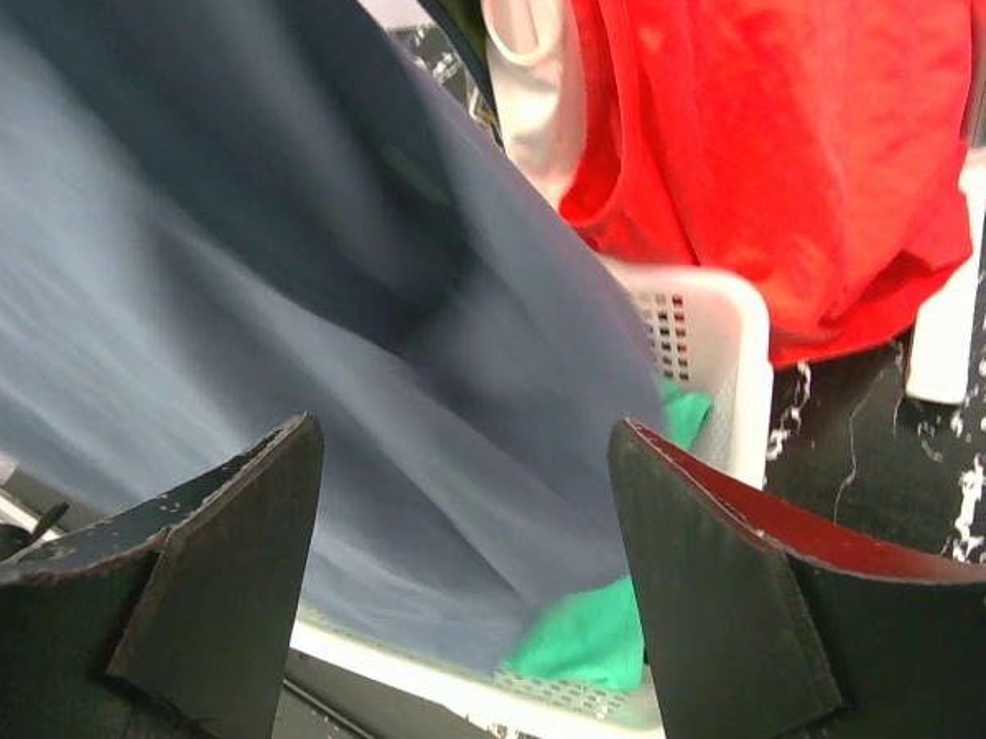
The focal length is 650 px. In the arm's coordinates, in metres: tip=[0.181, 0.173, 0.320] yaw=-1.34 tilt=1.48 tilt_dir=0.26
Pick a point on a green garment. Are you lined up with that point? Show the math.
Green garment: pixel (585, 641)
Going straight down, the gripper lands at: (663, 651)
Offset right in the picture ≈ -0.029 m
Offset up in the picture ≈ -0.005 m
Picture right, in the arm's axes = (cos(yaw), sin(yaw)) = (cos(-1.34), sin(-1.34)) = (0.229, -0.973)
Picture up, in the arm's axes = (-sin(yaw), cos(yaw)) = (0.973, 0.229)
Move = offset right × picture right + offset up × picture up = -0.029 × (0.229, -0.973) + (-0.005) × (0.973, 0.229) = (-0.012, 0.027) m
Target = tip + move = (0.181, 0.173) + (-0.012, 0.027) = (0.169, 0.200) m
Distance to move = √((-0.012)² + 0.027²) = 0.030 m
Lined up (within 0.02 m)? 0.030 ≥ 0.02, so no
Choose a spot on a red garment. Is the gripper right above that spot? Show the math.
Red garment: pixel (779, 89)
Going straight down, the gripper lands at: (663, 651)
Offset right in the picture ≈ 0.121 m
Offset up in the picture ≈ 0.197 m
Picture right, in the arm's axes = (cos(yaw), sin(yaw)) = (cos(-1.34), sin(-1.34)) = (0.229, -0.973)
Picture up, in the arm's axes = (-sin(yaw), cos(yaw)) = (0.973, 0.229)
Move = offset right × picture right + offset up × picture up = 0.121 × (0.229, -0.973) + 0.197 × (0.973, 0.229) = (0.219, -0.073) m
Target = tip + move = (0.181, 0.173) + (0.219, -0.073) = (0.400, 0.100) m
Distance to move = √(0.219² + (-0.073)²) = 0.231 m
Lined up (within 0.02 m)? 0.231 ≥ 0.02, so no
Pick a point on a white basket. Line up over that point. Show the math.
White basket: pixel (706, 315)
Going straight down, the gripper lands at: (663, 651)
Offset right in the picture ≈ 0.070 m
Offset up in the picture ≈ 0.172 m
Picture right, in the arm's axes = (cos(yaw), sin(yaw)) = (cos(-1.34), sin(-1.34)) = (0.229, -0.973)
Picture up, in the arm's axes = (-sin(yaw), cos(yaw)) = (0.973, 0.229)
Move = offset right × picture right + offset up × picture up = 0.070 × (0.229, -0.973) + 0.172 × (0.973, 0.229) = (0.183, -0.029) m
Target = tip + move = (0.181, 0.173) + (0.183, -0.029) = (0.364, 0.144) m
Distance to move = √(0.183² + (-0.029)²) = 0.185 m
Lined up before moving (within 0.02 m)? 0.185 ≥ 0.02, so no
